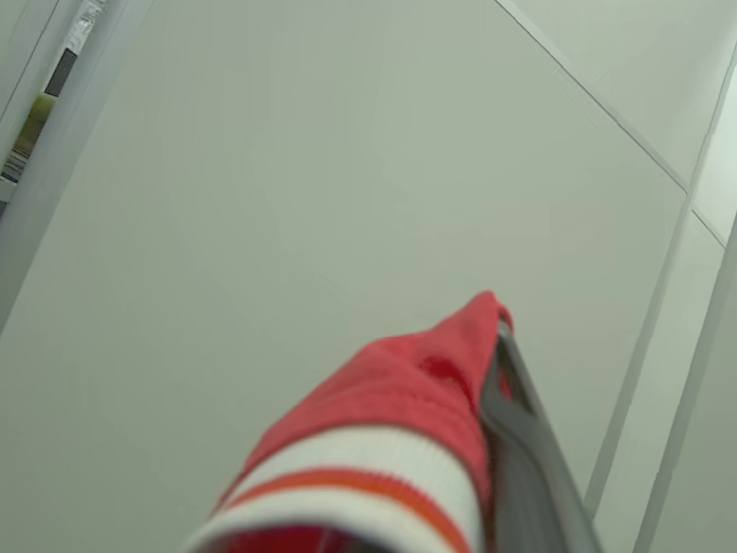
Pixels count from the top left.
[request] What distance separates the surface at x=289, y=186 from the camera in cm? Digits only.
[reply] 62.5
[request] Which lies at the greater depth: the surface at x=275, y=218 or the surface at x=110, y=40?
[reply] surface at x=275, y=218
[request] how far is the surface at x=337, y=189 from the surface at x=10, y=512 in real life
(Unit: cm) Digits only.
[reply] 45.7
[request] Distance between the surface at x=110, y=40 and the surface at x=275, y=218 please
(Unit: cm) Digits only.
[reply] 21.6
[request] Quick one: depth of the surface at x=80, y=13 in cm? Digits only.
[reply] 50.9
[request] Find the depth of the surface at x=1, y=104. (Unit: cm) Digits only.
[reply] 49.7
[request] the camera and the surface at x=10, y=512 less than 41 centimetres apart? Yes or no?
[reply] No.
